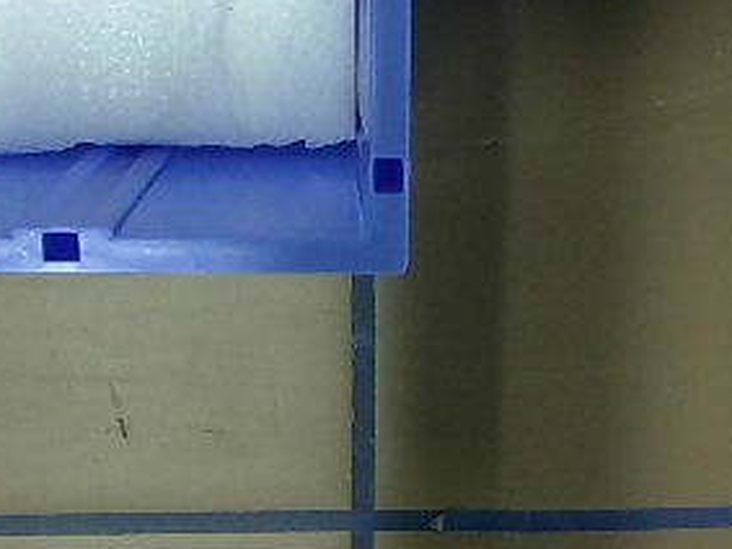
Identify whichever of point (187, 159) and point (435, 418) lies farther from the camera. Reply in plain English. I think point (435, 418).
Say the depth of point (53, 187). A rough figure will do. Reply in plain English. Approximately 403 mm.
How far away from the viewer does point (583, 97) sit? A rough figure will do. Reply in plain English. 479 mm or so.
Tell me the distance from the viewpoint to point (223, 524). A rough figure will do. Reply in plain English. Close to 526 mm.
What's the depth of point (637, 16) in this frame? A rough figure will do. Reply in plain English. That's 471 mm.
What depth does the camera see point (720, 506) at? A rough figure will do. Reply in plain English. Roughly 531 mm.
